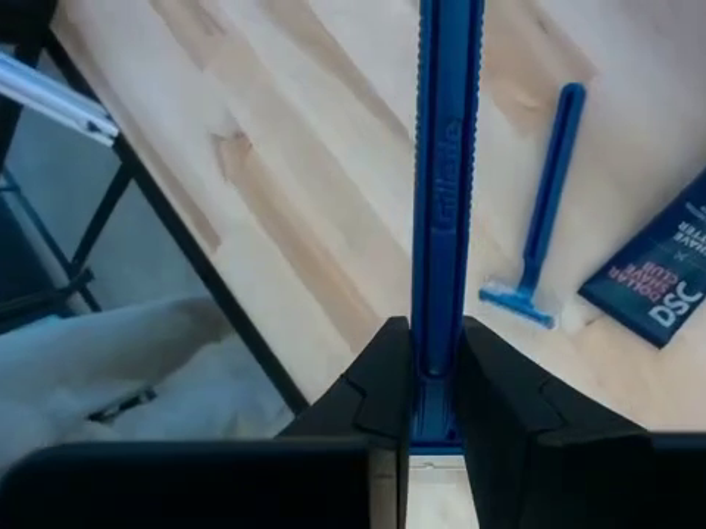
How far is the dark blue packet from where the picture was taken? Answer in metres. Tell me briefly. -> Roughly 0.176 m.
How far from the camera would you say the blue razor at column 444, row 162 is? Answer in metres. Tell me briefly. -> The blue razor at column 444, row 162 sits about 0.075 m away.
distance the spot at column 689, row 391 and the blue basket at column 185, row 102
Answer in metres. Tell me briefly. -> I can't see the blue basket here.
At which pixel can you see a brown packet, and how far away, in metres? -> I don't see a brown packet.
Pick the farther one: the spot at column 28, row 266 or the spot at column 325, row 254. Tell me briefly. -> The spot at column 28, row 266, I'd say.
